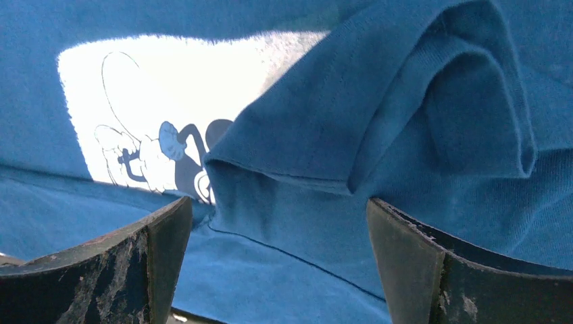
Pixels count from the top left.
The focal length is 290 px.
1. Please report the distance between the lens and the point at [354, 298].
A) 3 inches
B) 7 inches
B) 7 inches
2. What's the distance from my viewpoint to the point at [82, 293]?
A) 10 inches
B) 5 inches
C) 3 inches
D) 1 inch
C) 3 inches
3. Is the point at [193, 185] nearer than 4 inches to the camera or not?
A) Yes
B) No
B) No
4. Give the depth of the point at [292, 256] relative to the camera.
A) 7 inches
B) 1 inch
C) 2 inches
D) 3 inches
A) 7 inches
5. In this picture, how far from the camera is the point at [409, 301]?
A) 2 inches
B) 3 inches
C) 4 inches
C) 4 inches
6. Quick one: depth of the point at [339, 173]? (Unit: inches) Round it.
5 inches
